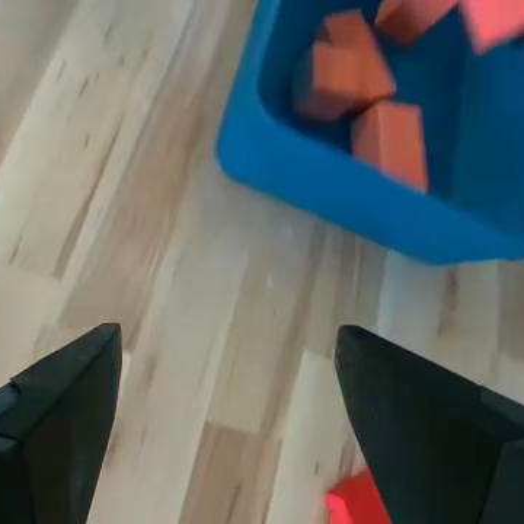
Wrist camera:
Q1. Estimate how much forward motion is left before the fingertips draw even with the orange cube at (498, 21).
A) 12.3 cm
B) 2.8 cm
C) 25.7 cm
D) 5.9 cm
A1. A) 12.3 cm

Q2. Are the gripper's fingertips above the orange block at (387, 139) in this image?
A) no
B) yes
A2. A) no

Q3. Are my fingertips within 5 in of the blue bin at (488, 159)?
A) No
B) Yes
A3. A) No

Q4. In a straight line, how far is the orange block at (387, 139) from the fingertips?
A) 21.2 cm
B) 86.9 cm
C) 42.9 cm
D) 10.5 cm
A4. A) 21.2 cm

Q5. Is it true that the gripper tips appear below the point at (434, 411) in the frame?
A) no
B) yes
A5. A) no

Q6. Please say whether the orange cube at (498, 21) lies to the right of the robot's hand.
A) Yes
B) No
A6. A) Yes

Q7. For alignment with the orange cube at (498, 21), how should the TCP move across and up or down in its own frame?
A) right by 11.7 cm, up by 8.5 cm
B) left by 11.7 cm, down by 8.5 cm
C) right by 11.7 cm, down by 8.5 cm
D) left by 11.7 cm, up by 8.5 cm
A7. A) right by 11.7 cm, up by 8.5 cm

